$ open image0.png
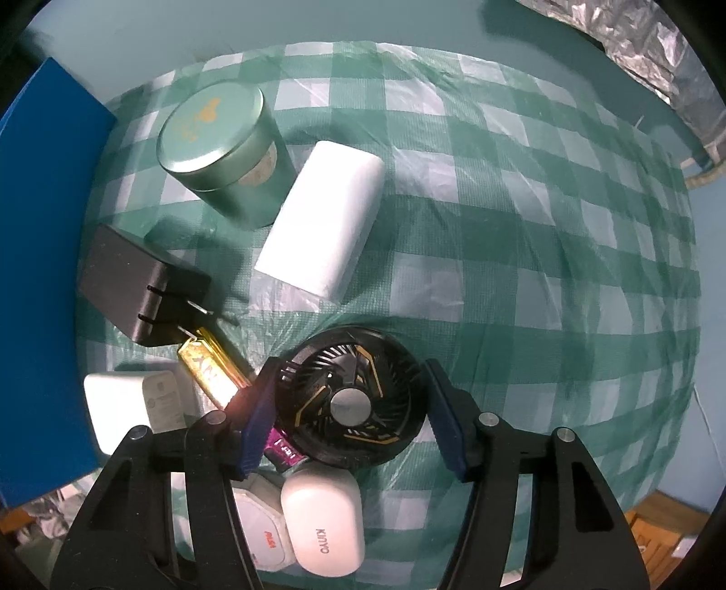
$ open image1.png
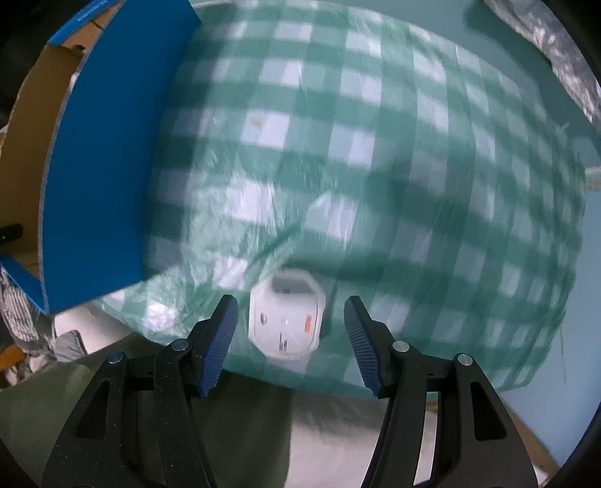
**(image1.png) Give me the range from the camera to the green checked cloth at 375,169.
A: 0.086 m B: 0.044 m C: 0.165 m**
C

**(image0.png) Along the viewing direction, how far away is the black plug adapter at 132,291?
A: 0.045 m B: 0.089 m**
B

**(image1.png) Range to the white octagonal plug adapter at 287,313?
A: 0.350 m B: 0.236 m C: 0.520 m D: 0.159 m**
D

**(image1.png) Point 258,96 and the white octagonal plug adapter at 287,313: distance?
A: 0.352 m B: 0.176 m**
B

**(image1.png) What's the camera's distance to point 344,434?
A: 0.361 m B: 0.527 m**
B

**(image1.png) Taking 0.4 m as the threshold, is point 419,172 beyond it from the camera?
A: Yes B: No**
B

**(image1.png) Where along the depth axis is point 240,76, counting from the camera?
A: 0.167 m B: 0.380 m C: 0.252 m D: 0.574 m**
A

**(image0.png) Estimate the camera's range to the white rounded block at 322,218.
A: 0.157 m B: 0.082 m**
B

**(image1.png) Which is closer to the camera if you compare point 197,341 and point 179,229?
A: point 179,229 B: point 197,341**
B

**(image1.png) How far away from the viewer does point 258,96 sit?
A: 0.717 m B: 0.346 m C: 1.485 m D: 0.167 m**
D

